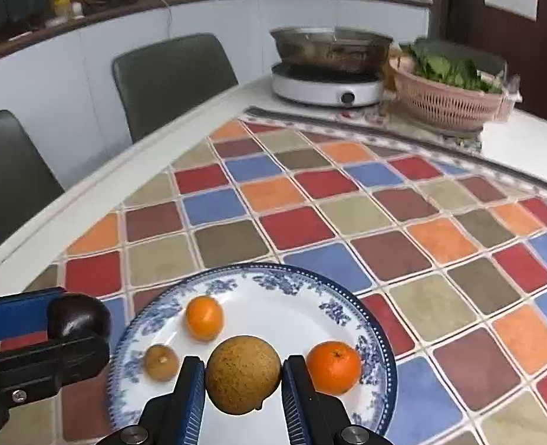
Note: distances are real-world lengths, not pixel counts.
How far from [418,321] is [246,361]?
236 mm

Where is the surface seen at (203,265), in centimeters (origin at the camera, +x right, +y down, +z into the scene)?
(-7.1, 4.2, 35.8)

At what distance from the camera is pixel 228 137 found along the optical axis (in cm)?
61.2

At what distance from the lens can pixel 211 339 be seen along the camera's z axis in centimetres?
28.1

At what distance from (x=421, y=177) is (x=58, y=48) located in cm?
99.5

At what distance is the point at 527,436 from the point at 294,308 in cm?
23.4

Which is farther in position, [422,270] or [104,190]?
[104,190]

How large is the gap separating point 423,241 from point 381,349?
0.169m

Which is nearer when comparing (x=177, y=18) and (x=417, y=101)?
(x=417, y=101)

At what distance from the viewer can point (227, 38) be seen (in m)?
1.556

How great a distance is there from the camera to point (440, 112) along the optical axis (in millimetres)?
593

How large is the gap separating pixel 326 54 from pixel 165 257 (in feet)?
1.651

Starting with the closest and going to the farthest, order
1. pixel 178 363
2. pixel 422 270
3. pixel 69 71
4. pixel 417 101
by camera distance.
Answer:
pixel 178 363 → pixel 422 270 → pixel 417 101 → pixel 69 71

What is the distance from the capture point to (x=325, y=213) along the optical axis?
425 mm

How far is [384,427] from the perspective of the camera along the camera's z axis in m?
0.206

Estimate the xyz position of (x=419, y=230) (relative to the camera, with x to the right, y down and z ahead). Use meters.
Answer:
(0.171, 0.006, 0.400)

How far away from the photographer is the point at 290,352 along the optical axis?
0.271m

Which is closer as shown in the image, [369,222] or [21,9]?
[369,222]

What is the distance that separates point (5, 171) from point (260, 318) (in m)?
0.727

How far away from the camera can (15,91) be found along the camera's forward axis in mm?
752

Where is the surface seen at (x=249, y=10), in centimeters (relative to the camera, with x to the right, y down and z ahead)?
(-9.9, -110.3, 165.7)

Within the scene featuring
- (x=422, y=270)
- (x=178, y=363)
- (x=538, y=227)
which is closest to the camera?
(x=178, y=363)

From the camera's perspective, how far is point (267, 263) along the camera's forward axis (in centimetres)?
33.7
